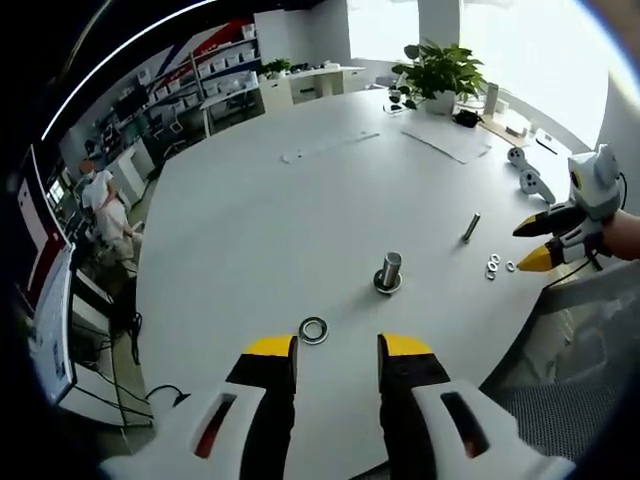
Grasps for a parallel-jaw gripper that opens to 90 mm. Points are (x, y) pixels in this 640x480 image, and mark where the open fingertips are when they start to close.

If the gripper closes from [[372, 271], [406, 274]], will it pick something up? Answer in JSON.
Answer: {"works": true}

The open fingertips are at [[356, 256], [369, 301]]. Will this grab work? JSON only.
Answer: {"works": false, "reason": "misses"}

